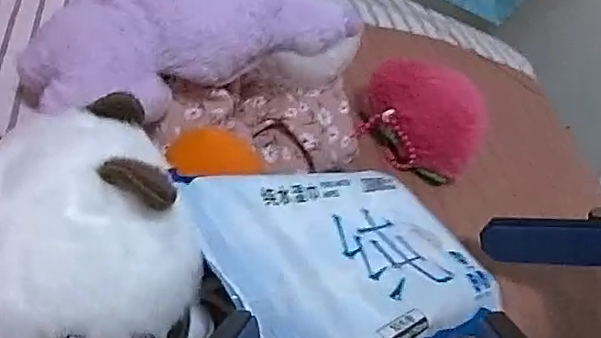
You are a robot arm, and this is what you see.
Question: If the photo is trimmed a little at a time from the bottom, which of the purple plush at column 189, row 0 or the pink pompom gets cut off first?
Answer: The pink pompom.

Question: If the camera swivels sideways, in which direction, right or left, is the orange ball lost before it is ever centred?
Answer: Right.

Question: Which side of the pink pompom, left or right from the camera's view, is nearer to the white plush at column 57, row 265 for a hand to reach in?
Answer: Left.

Question: Does the pink pompom fail to be nearer the lens than the orange ball?
Answer: Yes.

Question: If you removed whichever of the white plush at column 57, row 265 or the pink pompom is further right in the image, which would remain?
Answer: The white plush.

Question: When rendering a z-buffer whose values increase with distance from the camera, which has the larger value, the pink pompom or the white plush at column 57, row 265?
Answer: The pink pompom.

